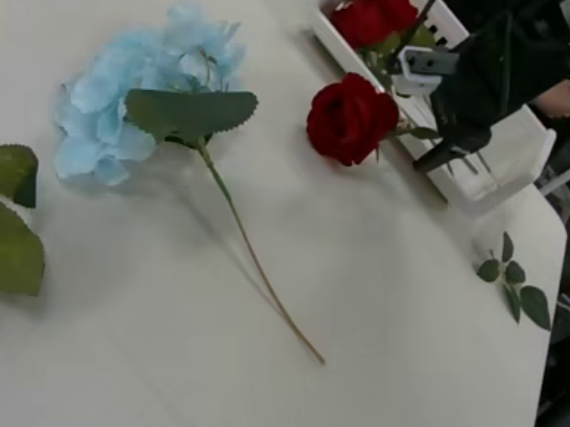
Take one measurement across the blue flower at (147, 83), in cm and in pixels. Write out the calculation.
Actual size: about 15.1 cm
Edges: (55, 166), (214, 23)
Size in pixels = sqrt((214 - 55)^2 + (166 - 23)^2) = 214 px
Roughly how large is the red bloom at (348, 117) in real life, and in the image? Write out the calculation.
Actual size: about 9.1 cm
Edges: (317, 152), (375, 89)
Size in pixels = sqrt((375 - 317)^2 + (152 - 89)^2) = 86 px
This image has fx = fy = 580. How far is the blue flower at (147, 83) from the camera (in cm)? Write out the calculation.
Distance = focal length * actual size / size in pixels = 580 * 15.1 / 214 = 40.9 cm
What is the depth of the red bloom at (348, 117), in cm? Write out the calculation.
Distance = focal length * actual size / size in pixels = 580 * 9.1 / 86 = 61.4 cm
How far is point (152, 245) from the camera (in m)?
0.40
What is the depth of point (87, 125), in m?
0.38
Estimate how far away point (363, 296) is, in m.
0.53
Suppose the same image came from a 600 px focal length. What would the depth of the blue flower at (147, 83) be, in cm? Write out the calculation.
Distance = focal length * actual size / size in pixels = 600 * 15.1 / 214 = 42.3 cm
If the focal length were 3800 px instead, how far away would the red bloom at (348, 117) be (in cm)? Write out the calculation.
Distance = focal length * actual size / size in pixels = 3800 * 9.1 / 86 = 402.1 cm
